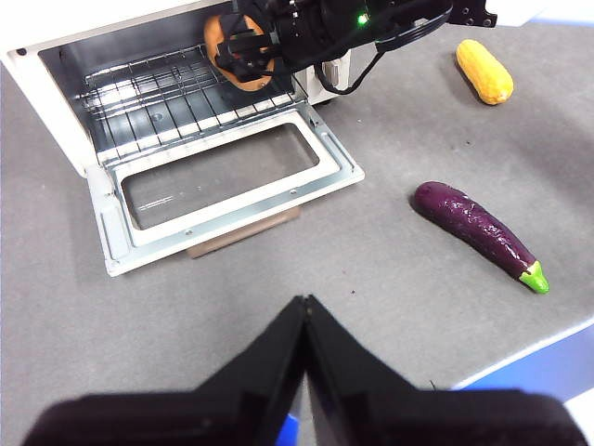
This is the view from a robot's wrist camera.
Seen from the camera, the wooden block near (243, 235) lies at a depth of 49cm.
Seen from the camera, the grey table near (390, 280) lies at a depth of 46cm.
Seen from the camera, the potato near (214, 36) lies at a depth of 45cm.
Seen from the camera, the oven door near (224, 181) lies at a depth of 54cm.
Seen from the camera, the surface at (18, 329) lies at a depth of 43cm.
